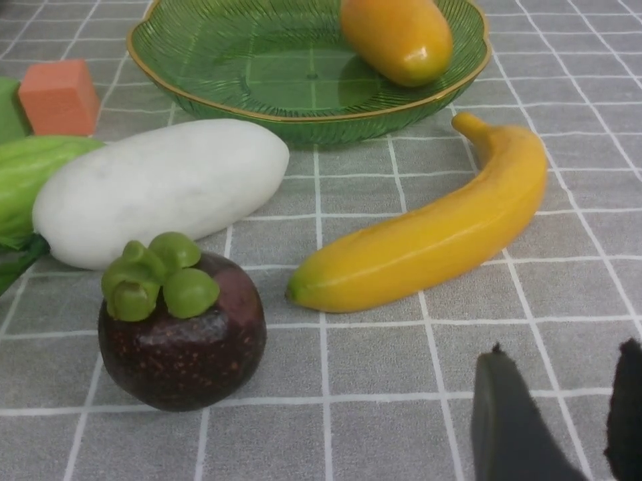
How far are the spot at (604,221) and the radish seen at (161,187) from each other (m)? A rough figure will do. Return JSON.
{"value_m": 0.24}

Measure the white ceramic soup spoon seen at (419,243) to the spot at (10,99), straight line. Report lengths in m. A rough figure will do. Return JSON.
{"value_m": null}

How much further from the camera does the plate seen at (302,123) appear to be than the spot at (584,299) (m)? A rough figure will do. Return JSON.
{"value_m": 0.07}

How far is the mangosteen seen at (180,333) from where the picture was taken (m)? A rough figure will do. Return JSON.
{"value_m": 0.22}

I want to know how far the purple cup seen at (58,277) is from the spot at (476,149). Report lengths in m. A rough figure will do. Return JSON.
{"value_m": null}

What's the range from the camera to the spot at (156,365) (m)? A rough figure will do. Return JSON.
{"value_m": 0.22}

Give me the range from the camera to the banana seen at (435,228). Report lengths in m. A rough figure will do. Return JSON.
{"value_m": 0.28}

Tell me the distance from the camera to the spot at (94,68). Report lengths in m. A rough figure will do. Return JSON.
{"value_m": 0.48}

